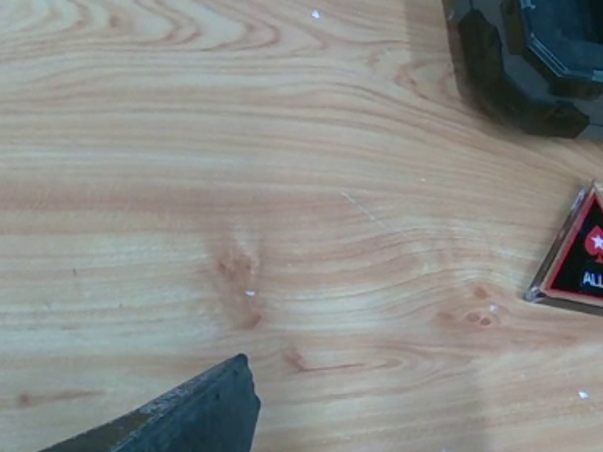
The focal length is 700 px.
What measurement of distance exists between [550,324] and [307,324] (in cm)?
10.0

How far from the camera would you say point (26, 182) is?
23.0 centimetres

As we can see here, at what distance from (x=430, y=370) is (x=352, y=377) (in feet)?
0.095

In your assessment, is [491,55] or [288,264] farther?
[491,55]

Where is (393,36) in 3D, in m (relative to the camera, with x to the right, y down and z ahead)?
(0.039, -0.079, 0.295)

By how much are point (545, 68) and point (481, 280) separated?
0.271ft

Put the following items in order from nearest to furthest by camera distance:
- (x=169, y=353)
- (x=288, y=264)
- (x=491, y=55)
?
(x=169, y=353) < (x=288, y=264) < (x=491, y=55)

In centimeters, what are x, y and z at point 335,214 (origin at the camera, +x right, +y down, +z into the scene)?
(1.3, -0.4, 25.5)

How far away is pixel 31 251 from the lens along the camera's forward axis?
22.3cm

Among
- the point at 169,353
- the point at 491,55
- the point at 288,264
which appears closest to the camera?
the point at 169,353

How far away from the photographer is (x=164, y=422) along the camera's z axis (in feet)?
0.354

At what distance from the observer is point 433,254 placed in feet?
0.854

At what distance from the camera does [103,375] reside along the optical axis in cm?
21.4

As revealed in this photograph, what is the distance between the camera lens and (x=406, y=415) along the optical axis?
23.3 centimetres

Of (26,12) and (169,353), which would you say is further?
(26,12)

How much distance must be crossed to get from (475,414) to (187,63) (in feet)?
0.524

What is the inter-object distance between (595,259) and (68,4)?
214 millimetres

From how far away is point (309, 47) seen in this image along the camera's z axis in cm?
28.0

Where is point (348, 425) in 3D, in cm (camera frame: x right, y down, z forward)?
(1.5, 6.5, 22.6)

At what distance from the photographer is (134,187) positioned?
0.784ft

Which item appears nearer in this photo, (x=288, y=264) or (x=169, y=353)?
(x=169, y=353)

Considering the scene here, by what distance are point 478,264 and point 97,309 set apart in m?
0.135

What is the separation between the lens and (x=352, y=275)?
0.248m
